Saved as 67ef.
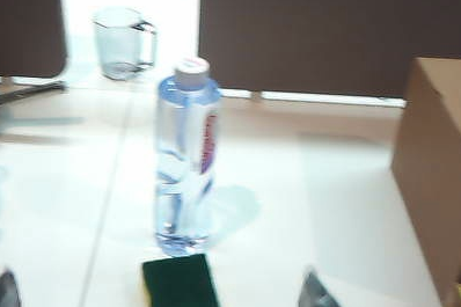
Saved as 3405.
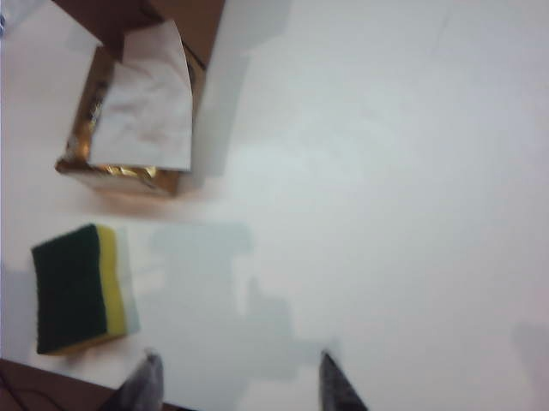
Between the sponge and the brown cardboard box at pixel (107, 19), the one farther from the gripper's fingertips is the brown cardboard box.
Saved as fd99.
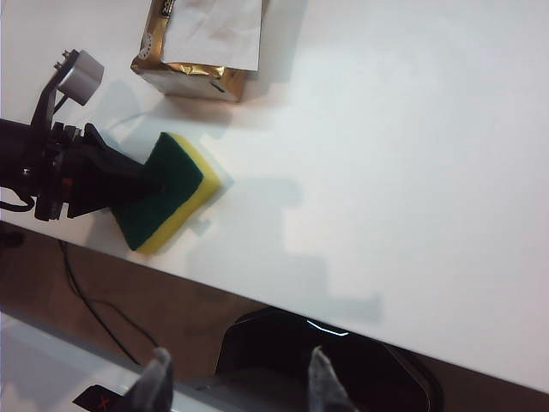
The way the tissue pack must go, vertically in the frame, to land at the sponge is down.
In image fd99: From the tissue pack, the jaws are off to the right as seen in the photo.
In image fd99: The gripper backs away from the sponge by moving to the right.
